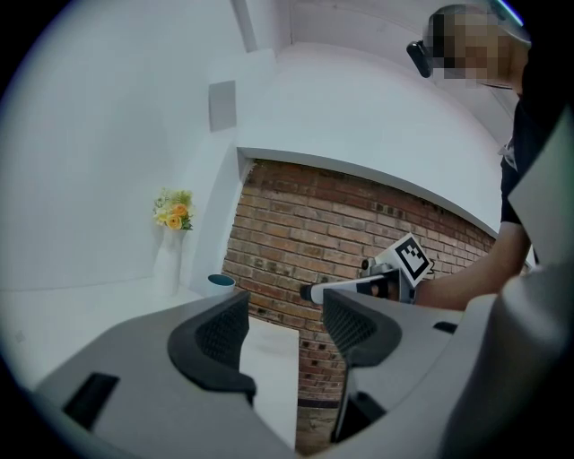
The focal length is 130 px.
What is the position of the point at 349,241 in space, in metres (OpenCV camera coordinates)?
(0.296, 0.061, 0.607)

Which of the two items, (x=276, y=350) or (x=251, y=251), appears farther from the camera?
(x=251, y=251)

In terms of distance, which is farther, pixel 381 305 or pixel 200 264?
pixel 200 264

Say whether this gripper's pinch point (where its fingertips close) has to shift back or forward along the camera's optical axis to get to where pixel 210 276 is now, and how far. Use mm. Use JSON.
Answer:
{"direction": "forward", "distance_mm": 220}

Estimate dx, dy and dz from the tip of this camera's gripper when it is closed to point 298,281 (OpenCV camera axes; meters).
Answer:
(0.045, 0.188, 0.490)

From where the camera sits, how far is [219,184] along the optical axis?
1.706 feet

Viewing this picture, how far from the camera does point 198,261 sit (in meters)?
0.48

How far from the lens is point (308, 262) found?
1.994 feet

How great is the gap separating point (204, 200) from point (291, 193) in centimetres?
39.0

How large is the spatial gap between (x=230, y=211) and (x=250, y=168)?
0.26m

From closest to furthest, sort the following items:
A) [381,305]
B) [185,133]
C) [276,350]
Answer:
[381,305]
[276,350]
[185,133]

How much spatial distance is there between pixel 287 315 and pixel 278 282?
0.17m

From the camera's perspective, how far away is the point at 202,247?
1.625ft

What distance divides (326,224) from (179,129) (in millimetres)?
740

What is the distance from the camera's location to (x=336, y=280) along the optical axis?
1.925 feet

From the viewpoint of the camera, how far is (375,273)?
0.16 meters

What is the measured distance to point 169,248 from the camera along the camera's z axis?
1.126ft

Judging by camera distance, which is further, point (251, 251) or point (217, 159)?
point (251, 251)

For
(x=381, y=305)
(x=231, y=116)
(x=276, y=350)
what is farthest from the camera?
(x=231, y=116)

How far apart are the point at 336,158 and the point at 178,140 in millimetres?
635

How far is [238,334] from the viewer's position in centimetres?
7.1

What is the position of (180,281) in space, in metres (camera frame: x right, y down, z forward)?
(-0.415, 0.209, 0.432)

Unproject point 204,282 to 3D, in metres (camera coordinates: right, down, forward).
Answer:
(-0.368, 0.242, 0.528)

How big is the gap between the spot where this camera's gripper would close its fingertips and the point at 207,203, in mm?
511

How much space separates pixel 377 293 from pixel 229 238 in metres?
0.65

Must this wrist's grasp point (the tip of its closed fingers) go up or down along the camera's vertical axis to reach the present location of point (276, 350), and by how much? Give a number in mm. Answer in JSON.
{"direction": "down", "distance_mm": 268}

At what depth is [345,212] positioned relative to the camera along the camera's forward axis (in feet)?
2.05
